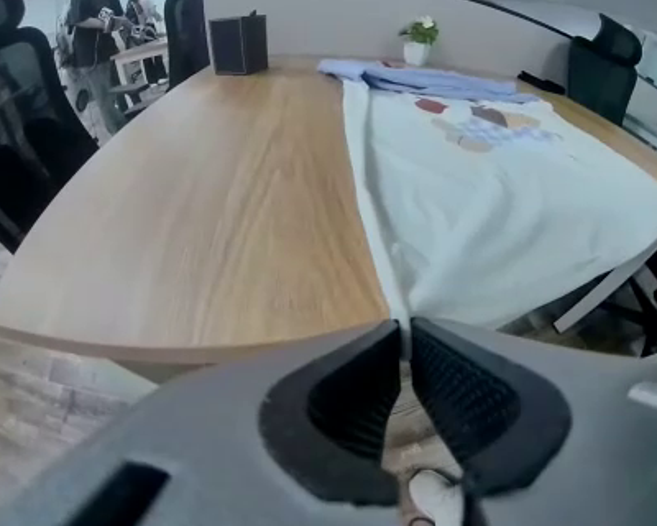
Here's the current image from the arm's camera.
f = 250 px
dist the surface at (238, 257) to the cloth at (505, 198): 8 in
